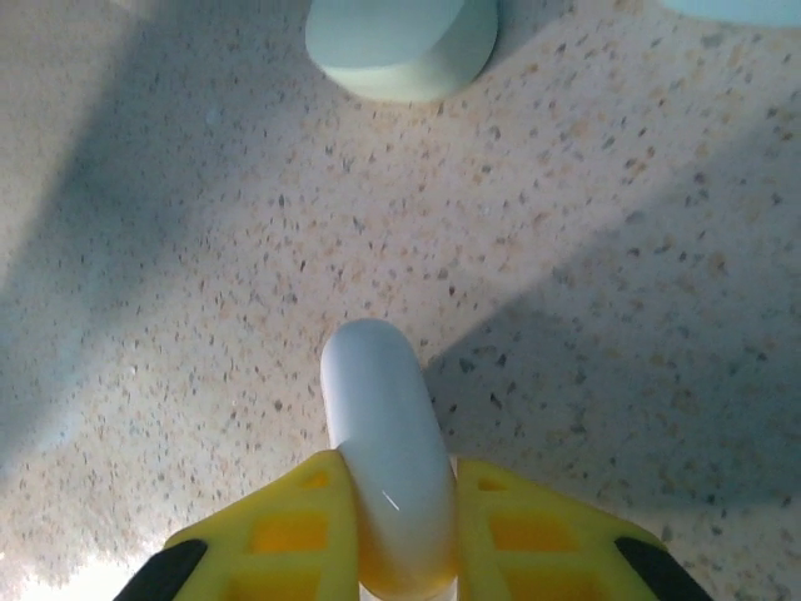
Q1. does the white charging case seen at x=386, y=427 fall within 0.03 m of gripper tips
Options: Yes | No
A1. Yes

